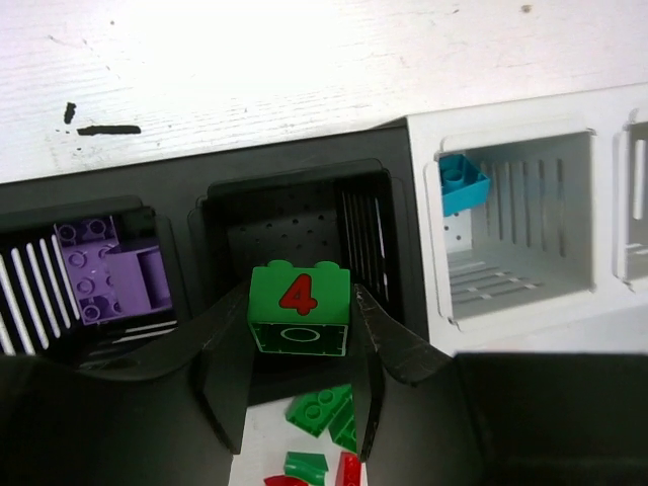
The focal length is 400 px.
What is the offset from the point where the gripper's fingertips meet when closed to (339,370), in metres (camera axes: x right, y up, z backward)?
(0.015, -0.037, -0.022)

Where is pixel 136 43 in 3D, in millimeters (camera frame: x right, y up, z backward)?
(-114, 129, -249)

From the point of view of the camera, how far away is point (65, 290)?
22.0 centimetres

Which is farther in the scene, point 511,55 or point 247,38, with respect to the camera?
point 511,55

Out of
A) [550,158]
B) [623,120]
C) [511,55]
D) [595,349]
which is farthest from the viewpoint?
[595,349]

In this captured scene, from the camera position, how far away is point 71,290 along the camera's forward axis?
0.745ft

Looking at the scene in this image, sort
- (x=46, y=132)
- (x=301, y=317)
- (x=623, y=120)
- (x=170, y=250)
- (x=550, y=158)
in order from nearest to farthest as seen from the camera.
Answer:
1. (x=301, y=317)
2. (x=170, y=250)
3. (x=623, y=120)
4. (x=550, y=158)
5. (x=46, y=132)

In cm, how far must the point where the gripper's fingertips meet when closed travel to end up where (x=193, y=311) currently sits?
4.4

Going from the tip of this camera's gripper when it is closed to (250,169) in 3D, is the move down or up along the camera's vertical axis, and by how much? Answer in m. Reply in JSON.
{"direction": "up", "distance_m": 0.046}

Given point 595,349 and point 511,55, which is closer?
point 511,55

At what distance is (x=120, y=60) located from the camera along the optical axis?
0.817 ft

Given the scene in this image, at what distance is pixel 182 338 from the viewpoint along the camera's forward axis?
91 millimetres

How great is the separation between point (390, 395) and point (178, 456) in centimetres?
3.9

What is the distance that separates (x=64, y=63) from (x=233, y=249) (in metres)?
0.155

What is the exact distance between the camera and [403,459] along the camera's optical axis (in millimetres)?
63

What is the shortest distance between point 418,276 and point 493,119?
0.238 feet

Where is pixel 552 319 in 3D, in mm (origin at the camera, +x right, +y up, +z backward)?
(112, -35, -187)

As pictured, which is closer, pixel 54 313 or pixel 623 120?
pixel 623 120

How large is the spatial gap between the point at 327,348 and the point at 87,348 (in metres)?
0.148

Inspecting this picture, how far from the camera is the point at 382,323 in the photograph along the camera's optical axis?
101mm

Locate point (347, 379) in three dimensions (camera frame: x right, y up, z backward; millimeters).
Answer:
(14, -58, -175)

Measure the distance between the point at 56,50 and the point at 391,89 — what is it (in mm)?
218

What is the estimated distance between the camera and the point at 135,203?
0.474 feet

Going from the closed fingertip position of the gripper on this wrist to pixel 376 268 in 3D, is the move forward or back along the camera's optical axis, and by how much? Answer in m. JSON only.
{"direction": "forward", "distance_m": 0.051}

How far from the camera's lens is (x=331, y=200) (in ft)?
0.874

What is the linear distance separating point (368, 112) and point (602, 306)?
18.6 centimetres

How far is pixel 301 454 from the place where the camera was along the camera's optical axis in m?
0.325
